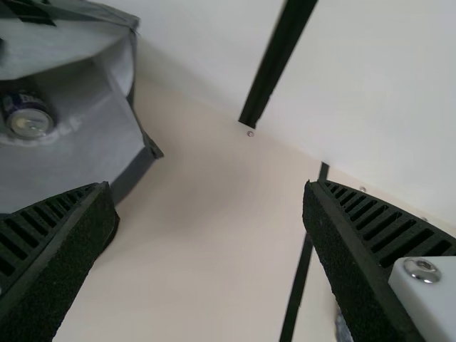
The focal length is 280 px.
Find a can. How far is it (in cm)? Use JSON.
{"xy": [27, 119], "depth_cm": 38.8}
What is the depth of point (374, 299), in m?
0.06
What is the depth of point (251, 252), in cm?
43.6
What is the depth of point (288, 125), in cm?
54.9
